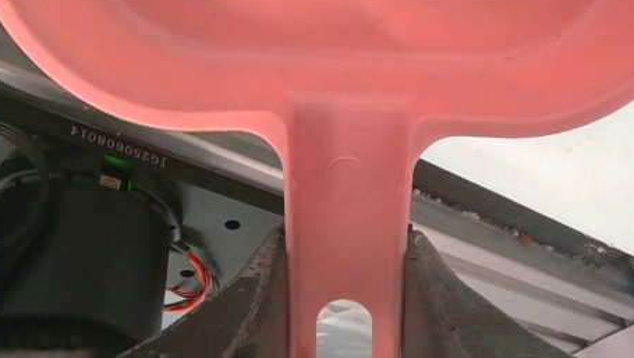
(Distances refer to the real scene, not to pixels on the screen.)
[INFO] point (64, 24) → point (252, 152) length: 11 cm.
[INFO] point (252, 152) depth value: 23 cm.
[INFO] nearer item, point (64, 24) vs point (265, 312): Point (265, 312).
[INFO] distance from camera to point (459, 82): 13 cm.
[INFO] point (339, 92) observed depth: 12 cm.
